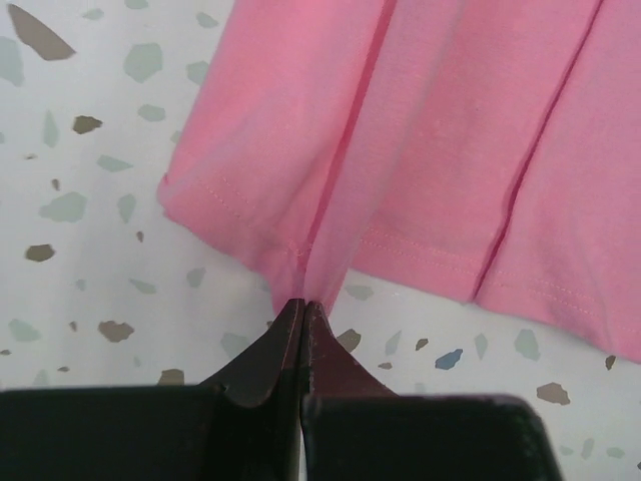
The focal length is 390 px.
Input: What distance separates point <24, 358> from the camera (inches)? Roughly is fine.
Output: The camera is 8 inches from point <24, 358>.
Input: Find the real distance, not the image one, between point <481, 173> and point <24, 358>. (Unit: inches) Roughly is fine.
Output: Close to 10 inches.
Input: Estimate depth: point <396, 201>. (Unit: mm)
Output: Estimated at 178 millimeters.
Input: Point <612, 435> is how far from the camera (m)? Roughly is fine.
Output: I'd estimate 0.22 meters.
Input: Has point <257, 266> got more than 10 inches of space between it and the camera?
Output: no
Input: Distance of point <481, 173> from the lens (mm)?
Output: 174 millimeters, roughly.
